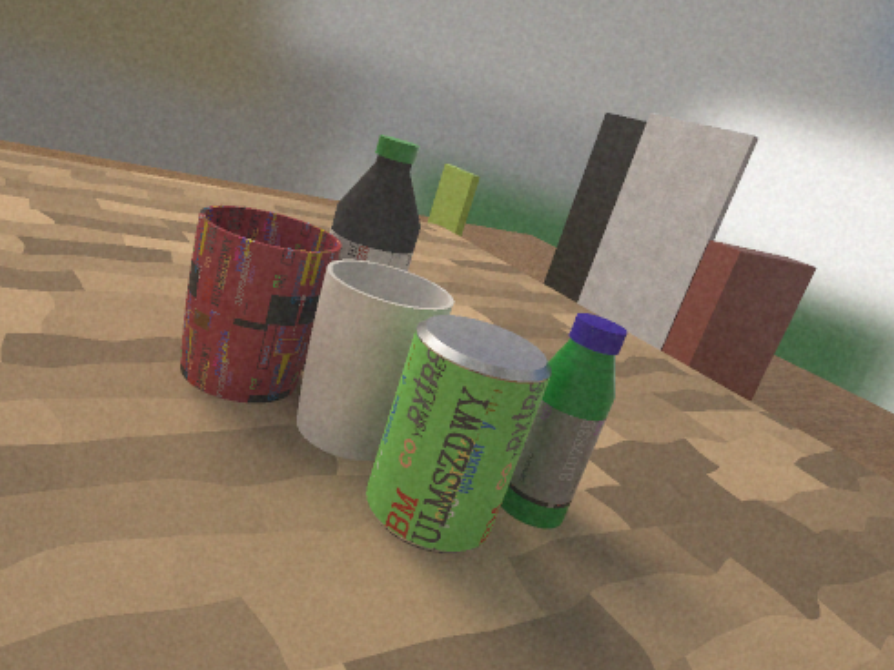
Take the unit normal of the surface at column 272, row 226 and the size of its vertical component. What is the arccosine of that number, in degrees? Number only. 89
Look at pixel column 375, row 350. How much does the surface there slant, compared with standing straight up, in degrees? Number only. 2
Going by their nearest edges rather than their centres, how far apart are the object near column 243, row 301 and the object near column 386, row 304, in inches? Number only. 0.2
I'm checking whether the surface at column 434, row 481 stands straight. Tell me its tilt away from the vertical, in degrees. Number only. 0
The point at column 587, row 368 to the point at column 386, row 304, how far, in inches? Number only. 4.7
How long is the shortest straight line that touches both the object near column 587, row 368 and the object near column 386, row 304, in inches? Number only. 1.1
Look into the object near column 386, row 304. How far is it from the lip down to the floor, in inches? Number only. 4.1
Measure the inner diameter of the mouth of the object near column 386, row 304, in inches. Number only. 3.0
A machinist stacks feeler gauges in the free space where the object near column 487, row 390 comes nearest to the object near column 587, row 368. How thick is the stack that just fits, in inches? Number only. 0.7
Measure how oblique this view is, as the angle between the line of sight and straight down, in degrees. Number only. 72
